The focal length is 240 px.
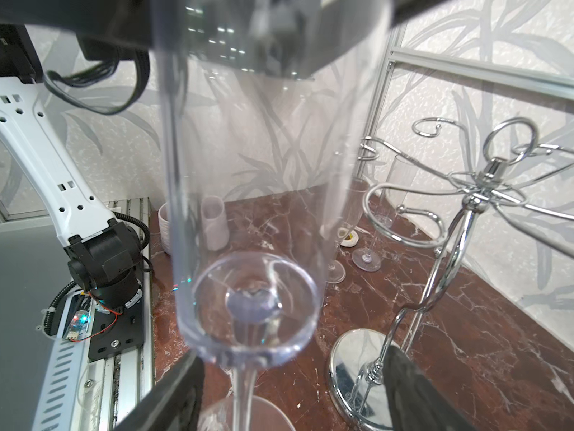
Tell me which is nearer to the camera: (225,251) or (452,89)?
(225,251)

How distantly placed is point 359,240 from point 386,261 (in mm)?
84

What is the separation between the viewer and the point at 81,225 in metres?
0.33

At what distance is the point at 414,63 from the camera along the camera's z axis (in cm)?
67.5

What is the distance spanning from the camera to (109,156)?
0.60m

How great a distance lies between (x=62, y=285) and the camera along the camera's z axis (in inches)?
17.74

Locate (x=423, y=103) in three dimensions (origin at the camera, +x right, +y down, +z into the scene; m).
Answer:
(0.393, -0.300, 0.689)

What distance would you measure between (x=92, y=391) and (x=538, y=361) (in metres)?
0.73

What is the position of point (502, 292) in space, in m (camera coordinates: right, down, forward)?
(0.526, 0.176, 0.580)

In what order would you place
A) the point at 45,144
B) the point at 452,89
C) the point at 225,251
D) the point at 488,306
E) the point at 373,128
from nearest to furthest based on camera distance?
the point at 225,251 → the point at 45,144 → the point at 488,306 → the point at 452,89 → the point at 373,128

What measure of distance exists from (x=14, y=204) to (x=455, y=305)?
39.80 inches

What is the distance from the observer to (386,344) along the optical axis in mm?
358

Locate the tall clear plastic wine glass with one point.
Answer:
[253, 187]

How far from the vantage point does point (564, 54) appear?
0.44m

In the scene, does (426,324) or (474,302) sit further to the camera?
(474,302)

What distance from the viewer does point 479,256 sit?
0.62 metres

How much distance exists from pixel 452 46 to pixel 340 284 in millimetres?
619

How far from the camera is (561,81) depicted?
1.410 ft
